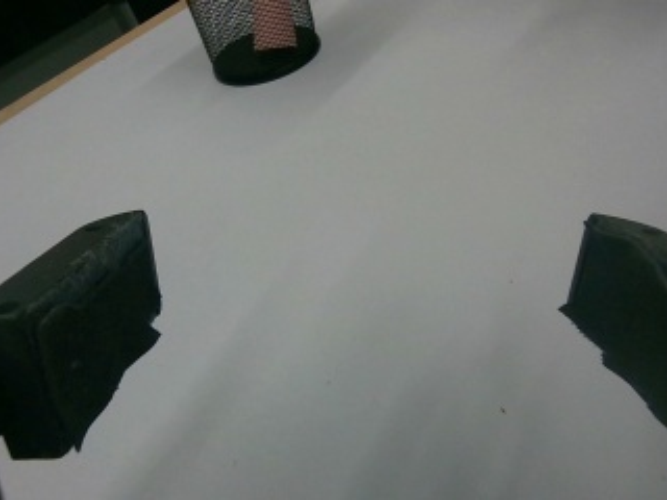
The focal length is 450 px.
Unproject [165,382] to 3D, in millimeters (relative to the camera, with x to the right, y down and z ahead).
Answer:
(-62, 49, 168)

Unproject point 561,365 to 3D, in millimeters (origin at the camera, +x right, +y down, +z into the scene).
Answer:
(71, 36, 140)

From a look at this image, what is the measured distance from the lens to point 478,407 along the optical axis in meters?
0.137

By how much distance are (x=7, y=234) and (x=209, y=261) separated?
0.143 metres

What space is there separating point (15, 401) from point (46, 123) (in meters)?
0.365

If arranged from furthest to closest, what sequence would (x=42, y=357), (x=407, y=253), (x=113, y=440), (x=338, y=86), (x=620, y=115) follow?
(x=338, y=86) > (x=620, y=115) > (x=407, y=253) > (x=113, y=440) > (x=42, y=357)

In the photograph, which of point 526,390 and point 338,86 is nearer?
point 526,390

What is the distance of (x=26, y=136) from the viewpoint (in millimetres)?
348

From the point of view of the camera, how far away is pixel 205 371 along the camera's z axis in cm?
16.7

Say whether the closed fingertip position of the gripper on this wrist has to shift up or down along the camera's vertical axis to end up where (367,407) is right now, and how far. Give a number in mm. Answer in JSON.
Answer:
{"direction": "down", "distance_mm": 48}

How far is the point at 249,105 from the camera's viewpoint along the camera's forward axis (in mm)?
302

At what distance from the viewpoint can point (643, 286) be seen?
71 mm

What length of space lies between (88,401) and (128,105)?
12.92 inches

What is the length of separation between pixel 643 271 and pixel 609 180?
5.49 inches

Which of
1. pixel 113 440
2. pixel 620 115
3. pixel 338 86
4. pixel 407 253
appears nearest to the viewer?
pixel 113 440

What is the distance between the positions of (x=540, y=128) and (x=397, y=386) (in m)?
0.152

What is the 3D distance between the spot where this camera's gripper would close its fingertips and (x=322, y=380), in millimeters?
62

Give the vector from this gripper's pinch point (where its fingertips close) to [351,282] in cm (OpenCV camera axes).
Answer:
(-0.2, 1.1, 6.9)

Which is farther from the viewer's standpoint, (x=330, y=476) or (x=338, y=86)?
(x=338, y=86)

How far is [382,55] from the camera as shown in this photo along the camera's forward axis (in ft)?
1.018

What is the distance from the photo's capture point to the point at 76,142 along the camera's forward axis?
1.055 feet

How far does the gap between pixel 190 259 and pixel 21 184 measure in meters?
0.171

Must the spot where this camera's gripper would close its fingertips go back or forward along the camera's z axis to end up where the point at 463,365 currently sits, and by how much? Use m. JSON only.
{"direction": "forward", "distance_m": 0.035}

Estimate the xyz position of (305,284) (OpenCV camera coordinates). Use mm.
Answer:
(-12, 14, 185)

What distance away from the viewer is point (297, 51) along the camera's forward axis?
0.319 meters

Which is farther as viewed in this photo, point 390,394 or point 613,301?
point 390,394

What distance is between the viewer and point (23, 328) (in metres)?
0.060
